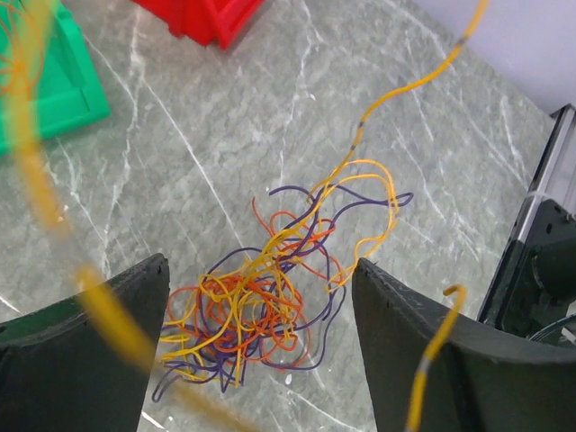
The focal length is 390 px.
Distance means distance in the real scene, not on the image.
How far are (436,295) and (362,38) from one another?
1.069ft

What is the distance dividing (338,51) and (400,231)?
0.758 ft

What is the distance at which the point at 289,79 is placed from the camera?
43.2 centimetres

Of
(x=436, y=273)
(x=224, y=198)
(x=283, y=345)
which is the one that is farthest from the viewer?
(x=436, y=273)

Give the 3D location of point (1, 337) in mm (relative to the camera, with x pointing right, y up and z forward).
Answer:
(-53, -22, 69)

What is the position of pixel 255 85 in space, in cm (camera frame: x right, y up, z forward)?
(-3.5, 13.9, 41.4)

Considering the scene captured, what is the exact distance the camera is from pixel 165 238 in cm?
32.8

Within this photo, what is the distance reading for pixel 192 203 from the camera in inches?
13.65

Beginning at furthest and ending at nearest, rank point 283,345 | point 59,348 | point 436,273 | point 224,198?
point 436,273
point 224,198
point 283,345
point 59,348

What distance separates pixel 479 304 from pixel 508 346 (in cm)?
38.6

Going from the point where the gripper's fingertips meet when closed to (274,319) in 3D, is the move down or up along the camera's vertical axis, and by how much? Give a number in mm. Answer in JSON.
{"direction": "down", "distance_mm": 69}

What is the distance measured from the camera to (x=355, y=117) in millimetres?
445

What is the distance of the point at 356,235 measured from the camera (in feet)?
1.28

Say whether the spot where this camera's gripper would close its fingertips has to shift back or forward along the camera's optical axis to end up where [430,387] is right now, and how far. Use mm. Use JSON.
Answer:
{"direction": "back", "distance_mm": 74}

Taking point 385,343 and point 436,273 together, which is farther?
point 436,273

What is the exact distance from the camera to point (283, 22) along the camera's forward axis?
45.9 cm

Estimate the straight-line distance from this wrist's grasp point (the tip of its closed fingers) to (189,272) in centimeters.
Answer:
19.3

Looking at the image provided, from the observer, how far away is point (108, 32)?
1.240 ft

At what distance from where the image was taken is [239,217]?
357 mm

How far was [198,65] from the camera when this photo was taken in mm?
399

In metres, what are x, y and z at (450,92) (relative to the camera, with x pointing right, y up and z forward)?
(0.212, 0.162, 0.513)

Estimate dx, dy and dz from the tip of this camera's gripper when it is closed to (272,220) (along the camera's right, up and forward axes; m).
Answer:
(-0.004, 0.015, 0.218)

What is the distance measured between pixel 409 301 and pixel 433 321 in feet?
0.04

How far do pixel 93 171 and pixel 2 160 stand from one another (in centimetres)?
6.9

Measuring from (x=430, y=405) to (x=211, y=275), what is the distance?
0.27 m

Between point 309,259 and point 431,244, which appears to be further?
point 431,244

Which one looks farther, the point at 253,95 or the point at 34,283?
the point at 253,95
